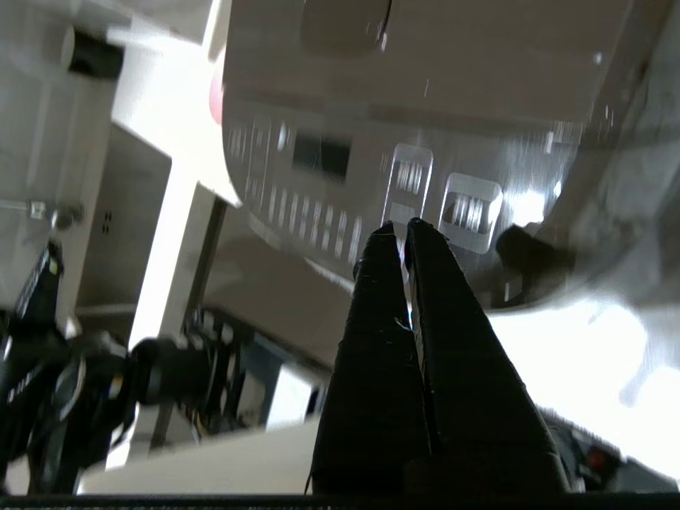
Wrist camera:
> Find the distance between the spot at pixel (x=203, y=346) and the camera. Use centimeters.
About 58.1 centimeters from the camera.
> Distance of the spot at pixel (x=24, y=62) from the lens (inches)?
Approximately 41.4 inches.
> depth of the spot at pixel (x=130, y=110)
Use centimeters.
96.2 centimeters from the camera.
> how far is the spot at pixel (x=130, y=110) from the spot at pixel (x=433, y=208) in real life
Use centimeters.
Looks like 95.4 centimeters.
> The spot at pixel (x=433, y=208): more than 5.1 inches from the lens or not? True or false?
True.
